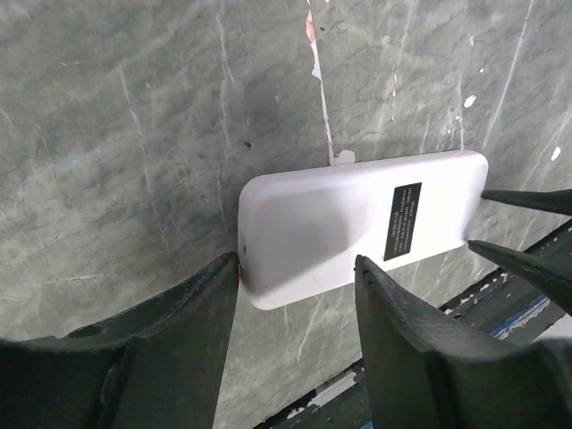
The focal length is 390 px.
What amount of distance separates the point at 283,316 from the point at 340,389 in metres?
0.081

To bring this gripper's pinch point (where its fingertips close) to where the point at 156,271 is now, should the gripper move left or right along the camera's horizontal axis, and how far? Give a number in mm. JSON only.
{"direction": "left", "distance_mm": 52}

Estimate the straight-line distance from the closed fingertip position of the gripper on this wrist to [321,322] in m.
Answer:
0.067

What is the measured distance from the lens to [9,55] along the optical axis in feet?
0.343

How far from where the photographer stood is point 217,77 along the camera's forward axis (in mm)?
130

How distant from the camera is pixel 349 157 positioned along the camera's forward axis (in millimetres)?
168

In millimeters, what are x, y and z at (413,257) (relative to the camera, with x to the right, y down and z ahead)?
(64, 22, 189)

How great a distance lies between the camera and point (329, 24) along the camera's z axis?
0.459 feet

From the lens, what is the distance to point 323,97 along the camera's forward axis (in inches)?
5.94

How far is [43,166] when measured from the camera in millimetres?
118

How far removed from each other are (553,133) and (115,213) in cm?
25.7

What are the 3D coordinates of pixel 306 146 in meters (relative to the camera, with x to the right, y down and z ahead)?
(0.008, -0.027, 0.156)

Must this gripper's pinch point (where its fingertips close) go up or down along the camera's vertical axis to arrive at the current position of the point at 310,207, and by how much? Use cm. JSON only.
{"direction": "up", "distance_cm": 2.1}

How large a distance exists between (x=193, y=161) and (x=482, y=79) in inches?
5.83

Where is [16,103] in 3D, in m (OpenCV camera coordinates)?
(-0.073, -0.030, 0.109)

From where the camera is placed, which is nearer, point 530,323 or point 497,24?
point 497,24

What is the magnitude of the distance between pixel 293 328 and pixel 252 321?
25 mm

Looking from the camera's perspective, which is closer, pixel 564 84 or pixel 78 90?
pixel 78 90

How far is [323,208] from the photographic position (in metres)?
0.148

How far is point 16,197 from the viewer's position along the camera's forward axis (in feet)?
0.387

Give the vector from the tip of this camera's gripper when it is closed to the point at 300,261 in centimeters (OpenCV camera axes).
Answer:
(0.2, 0.0, 0.3)

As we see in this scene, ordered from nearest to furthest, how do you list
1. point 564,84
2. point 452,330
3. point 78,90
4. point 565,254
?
1. point 452,330
2. point 78,90
3. point 564,84
4. point 565,254

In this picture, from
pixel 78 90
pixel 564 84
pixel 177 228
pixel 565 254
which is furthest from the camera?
pixel 565 254

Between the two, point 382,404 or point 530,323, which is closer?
point 382,404

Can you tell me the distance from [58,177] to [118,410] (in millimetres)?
83

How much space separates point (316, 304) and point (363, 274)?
74 mm

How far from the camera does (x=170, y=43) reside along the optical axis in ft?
0.393
